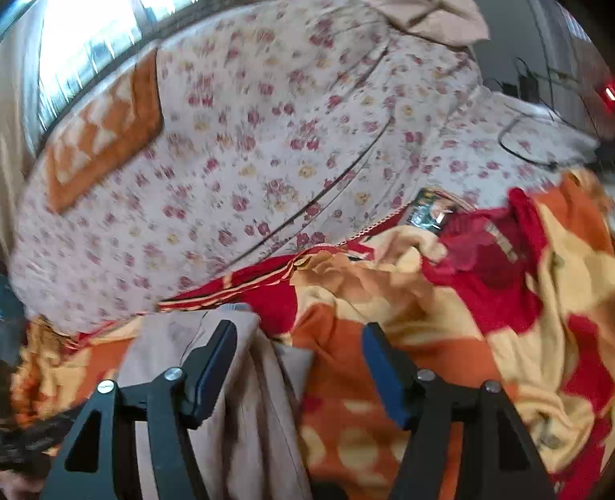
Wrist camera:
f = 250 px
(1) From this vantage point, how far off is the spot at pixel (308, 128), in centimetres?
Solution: 39.8 centimetres
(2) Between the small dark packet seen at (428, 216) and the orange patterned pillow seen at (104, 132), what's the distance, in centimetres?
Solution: 62.8 centimetres
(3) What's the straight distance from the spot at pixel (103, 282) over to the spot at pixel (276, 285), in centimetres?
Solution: 41.0 centimetres
